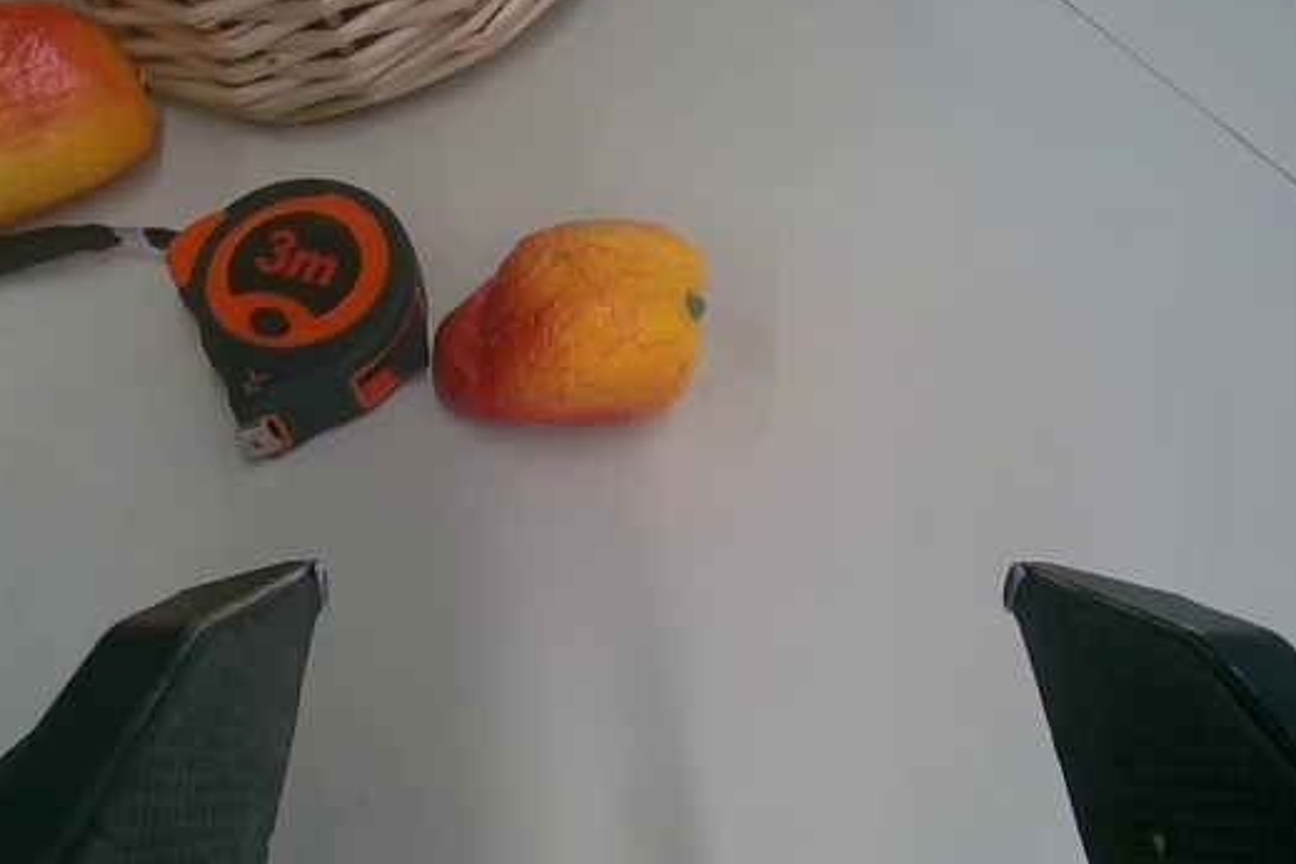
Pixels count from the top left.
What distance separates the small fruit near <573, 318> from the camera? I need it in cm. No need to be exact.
22cm
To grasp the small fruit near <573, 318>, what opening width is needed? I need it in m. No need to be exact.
0.06m
